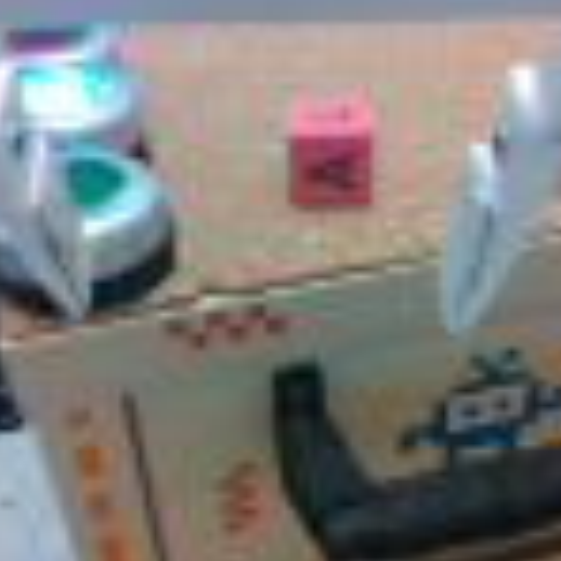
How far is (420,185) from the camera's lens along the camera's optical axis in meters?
0.365

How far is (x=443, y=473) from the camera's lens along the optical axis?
0.319 meters

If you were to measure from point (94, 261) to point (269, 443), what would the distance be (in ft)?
0.432

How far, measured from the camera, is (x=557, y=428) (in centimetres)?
41.6

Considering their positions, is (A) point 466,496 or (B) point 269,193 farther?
(B) point 269,193

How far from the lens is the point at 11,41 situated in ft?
1.365

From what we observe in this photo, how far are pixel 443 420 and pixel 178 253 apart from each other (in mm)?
159

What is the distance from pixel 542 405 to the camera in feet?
1.320

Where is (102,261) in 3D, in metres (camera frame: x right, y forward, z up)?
(-0.064, 0.290, 0.007)

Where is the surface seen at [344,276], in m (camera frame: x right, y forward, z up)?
(0.026, 0.322, 0.002)

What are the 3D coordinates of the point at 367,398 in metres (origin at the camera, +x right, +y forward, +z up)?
(0.040, 0.370, -0.055)

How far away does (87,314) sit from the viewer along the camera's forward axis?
0.303 metres

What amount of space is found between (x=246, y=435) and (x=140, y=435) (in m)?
0.048

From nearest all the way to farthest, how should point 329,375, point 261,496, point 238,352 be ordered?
1. point 238,352
2. point 329,375
3. point 261,496

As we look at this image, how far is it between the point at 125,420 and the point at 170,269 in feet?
0.232

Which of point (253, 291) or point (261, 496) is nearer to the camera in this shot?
point (253, 291)

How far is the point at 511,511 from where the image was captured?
12.29 inches

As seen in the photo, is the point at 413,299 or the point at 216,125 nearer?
the point at 413,299

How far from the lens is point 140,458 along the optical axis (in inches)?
14.16

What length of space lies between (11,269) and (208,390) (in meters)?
0.097

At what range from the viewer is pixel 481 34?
50.1 centimetres

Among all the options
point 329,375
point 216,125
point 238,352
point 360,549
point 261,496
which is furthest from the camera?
point 216,125

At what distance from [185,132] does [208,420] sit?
15.3 cm
